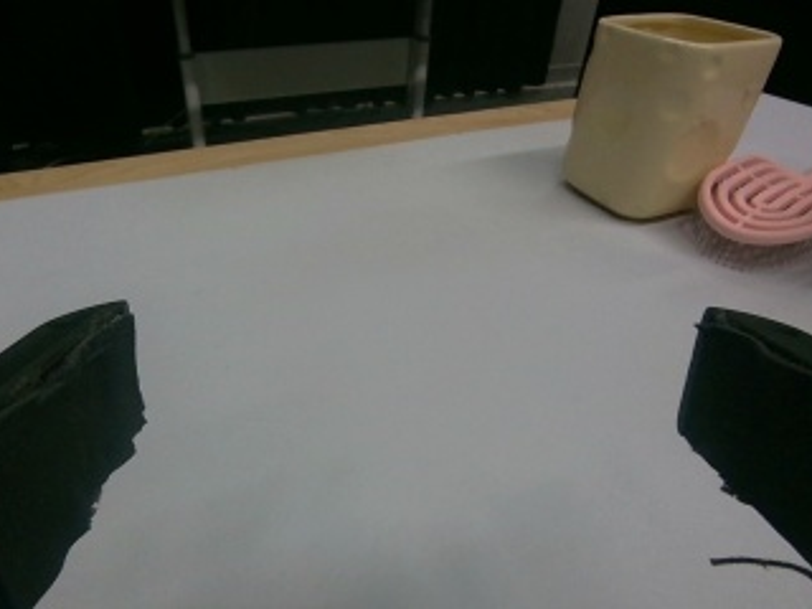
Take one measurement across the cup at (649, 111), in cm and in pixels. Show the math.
Real size ~ 10.1 cm
Endpoints: (578, 92), (740, 136)
Size in pixels = sqrt((740 - 578)**2 + (136 - 92)**2) = 168 px
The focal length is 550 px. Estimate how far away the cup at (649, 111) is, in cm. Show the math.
Distance from the camera = focal length * real size / size in pixels = 550 * 10.1 / 168 = 33.1 cm
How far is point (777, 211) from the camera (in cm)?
32.3
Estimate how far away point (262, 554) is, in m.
0.179
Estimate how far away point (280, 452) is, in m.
0.211
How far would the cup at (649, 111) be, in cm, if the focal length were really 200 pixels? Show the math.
Distance from the camera = focal length * real size / size in pixels = 200 * 10.1 / 168 = 12.0 cm
